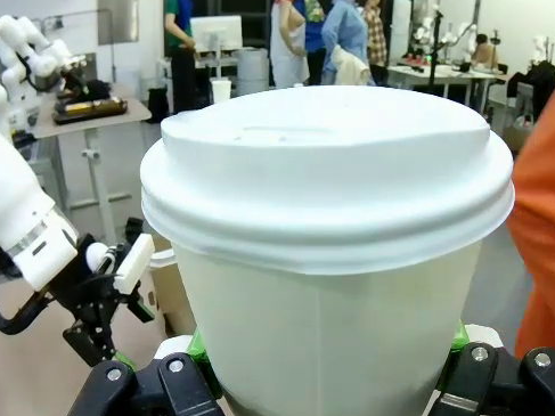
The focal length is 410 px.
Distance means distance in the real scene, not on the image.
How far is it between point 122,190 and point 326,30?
1.937 m

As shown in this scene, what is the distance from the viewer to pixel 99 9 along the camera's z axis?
5.127 meters

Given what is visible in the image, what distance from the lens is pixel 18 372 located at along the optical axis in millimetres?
563

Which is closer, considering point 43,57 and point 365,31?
point 43,57

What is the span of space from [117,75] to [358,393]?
6.421 metres

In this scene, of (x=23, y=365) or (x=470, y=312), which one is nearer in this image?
(x=23, y=365)

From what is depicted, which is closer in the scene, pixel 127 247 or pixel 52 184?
pixel 127 247

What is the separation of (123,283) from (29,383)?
346 millimetres

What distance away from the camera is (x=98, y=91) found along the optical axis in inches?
82.93

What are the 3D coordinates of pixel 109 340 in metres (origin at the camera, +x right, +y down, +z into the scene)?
(-0.206, 0.162, 0.465)

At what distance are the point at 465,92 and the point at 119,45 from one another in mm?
4792

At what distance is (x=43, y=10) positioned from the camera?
4722mm

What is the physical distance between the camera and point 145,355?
632 millimetres

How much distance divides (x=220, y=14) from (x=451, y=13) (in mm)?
4097

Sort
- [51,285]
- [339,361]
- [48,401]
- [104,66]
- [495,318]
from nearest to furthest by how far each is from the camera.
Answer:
[339,361] → [51,285] → [48,401] → [495,318] → [104,66]

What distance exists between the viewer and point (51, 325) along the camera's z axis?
67.3 centimetres

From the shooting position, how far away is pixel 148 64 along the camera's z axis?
585.1 centimetres

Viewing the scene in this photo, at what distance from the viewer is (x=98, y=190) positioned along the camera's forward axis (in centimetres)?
199.4

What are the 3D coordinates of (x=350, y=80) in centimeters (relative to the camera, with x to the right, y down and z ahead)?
(48.1, -85.1, 265.4)

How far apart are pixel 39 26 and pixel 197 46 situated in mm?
2553

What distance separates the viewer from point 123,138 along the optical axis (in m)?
4.271

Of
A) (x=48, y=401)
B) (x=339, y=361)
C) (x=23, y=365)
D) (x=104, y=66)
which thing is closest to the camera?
(x=339, y=361)

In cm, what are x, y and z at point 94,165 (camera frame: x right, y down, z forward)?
(-91.6, -20.2, 192.9)
